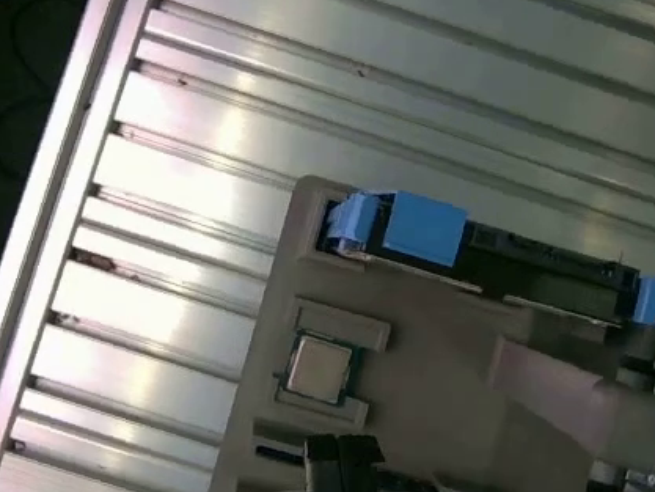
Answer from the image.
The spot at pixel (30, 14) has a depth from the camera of 45.6 inches.
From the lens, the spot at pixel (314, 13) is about 14.8 inches away.
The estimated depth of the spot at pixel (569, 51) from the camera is 15.2 inches.
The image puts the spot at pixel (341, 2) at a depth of 14.9 inches.
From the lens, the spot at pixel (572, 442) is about 15.1 inches away.
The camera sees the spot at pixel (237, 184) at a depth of 14.7 inches.
